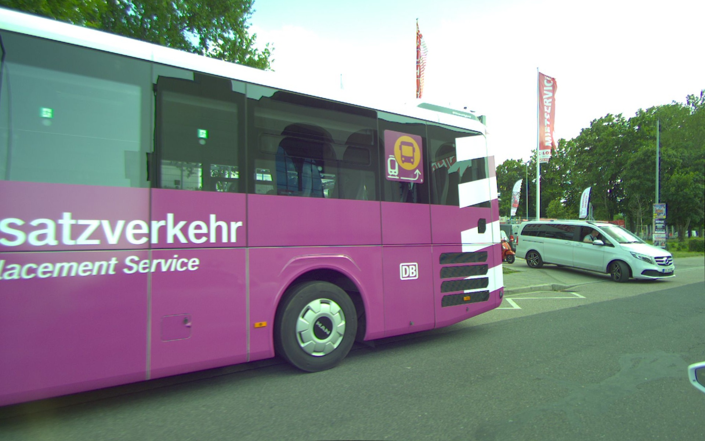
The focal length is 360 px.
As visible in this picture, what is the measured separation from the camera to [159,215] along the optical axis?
3.25 m

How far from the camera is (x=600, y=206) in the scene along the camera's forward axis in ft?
211

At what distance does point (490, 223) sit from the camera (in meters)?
5.59

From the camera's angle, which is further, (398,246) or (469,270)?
(469,270)

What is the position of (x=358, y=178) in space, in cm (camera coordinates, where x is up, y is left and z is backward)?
(55, -4, -465)

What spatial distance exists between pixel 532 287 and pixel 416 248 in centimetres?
697

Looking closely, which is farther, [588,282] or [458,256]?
[588,282]

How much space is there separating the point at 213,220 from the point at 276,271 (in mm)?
792

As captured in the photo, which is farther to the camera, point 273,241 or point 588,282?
point 588,282

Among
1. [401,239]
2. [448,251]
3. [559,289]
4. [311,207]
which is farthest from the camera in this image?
[559,289]

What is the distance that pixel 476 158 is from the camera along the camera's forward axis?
18.1ft

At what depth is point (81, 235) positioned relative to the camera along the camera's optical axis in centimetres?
294

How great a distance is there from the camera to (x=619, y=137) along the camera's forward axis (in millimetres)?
59260

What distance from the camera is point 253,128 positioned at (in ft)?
12.0

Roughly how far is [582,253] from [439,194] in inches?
407

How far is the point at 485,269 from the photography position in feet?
18.0

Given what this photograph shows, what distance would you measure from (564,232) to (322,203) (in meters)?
12.5

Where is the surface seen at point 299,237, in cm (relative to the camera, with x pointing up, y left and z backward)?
(-15, 60, -394)

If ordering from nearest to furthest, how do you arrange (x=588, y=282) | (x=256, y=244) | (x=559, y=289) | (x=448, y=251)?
1. (x=256, y=244)
2. (x=448, y=251)
3. (x=559, y=289)
4. (x=588, y=282)

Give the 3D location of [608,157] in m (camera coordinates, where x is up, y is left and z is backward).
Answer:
(11.70, -47.07, -67.04)

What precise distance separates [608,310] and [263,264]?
6.57 metres

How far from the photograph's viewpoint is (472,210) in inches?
213

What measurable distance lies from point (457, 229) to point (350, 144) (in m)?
2.49
